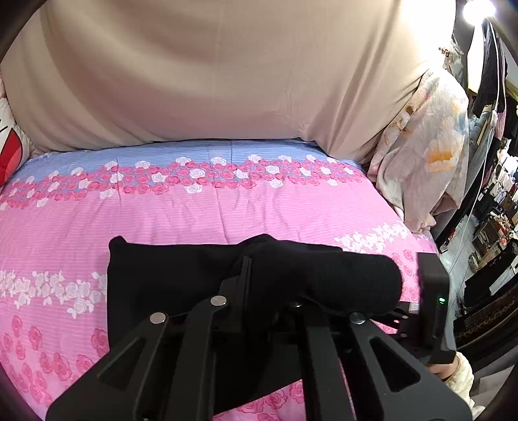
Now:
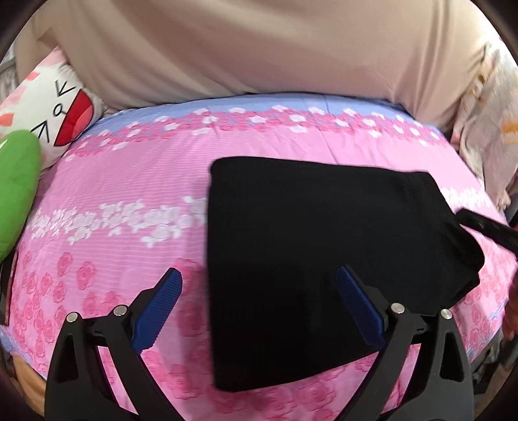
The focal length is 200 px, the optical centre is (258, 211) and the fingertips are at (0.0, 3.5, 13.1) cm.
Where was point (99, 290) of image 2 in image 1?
[48, 351]
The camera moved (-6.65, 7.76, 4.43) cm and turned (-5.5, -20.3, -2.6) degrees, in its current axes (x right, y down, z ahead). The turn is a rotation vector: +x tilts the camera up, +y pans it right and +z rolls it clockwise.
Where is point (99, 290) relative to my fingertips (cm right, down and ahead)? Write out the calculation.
Match in image 1: (48, 351)
Lens distortion: too large to triangulate
Depth ≈ 15.9 cm
Right of the camera ≈ -17.9 cm
Down from the camera ≈ 9.0 cm
From the fingertips = (right, down, depth) − fingertips = (-17.9, 9.0, 15.9) − (0.0, 3.5, 13.1) = (-17.9, 5.5, 2.8) cm
Between the fingers? no
